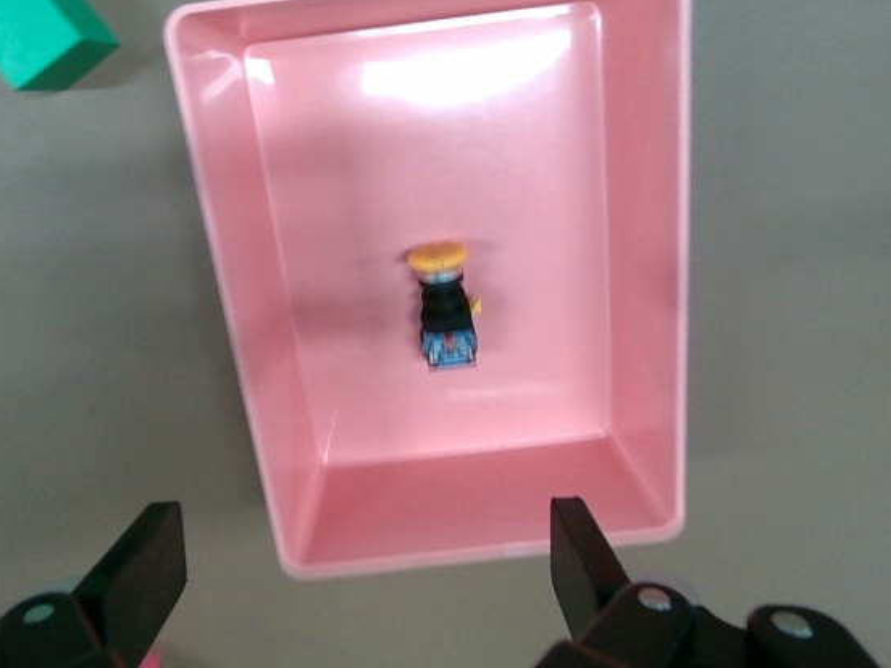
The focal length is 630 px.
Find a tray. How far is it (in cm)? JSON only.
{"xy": [648, 217], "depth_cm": 34.1}
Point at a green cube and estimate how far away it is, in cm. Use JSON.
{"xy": [36, 25], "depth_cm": 32.6}
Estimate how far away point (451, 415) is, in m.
0.45
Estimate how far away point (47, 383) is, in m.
0.44
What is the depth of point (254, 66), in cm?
37.8
